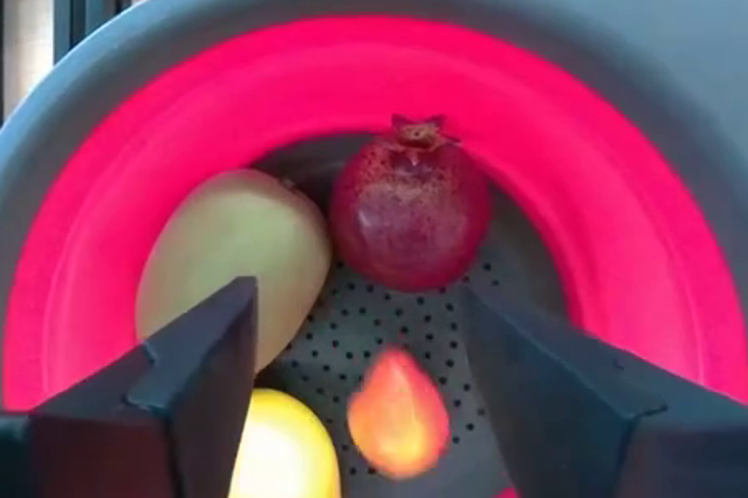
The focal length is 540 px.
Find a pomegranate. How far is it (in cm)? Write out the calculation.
Position in the image: (409, 217)
Opposite edges: (352, 267), (468, 157)
Size in pixels = sqrt((468 - 352)^2 + (267 - 157)^2) = 160 px
Actual size ≈ 4.6 cm
Distance = focal length * actual size / size in pixels = 540 * 4.6 / 160 = 15.5 cm
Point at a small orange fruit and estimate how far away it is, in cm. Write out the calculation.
Position in the image: (397, 411)
Opposite edges: (365, 378), (436, 464)
Size in pixels = sqrt((436 - 365)^2 + (464 - 378)^2) = 112 px
Actual size ≈ 3.5 cm
Distance = focal length * actual size / size in pixels = 540 * 3.5 / 112 = 16.9 cm
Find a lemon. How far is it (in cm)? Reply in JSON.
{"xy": [273, 452], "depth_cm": 16.3}
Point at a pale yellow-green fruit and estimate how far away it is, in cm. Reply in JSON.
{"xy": [232, 253], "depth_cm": 15.7}
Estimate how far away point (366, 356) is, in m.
0.193
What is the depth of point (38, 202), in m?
0.140
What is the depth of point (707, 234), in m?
0.118
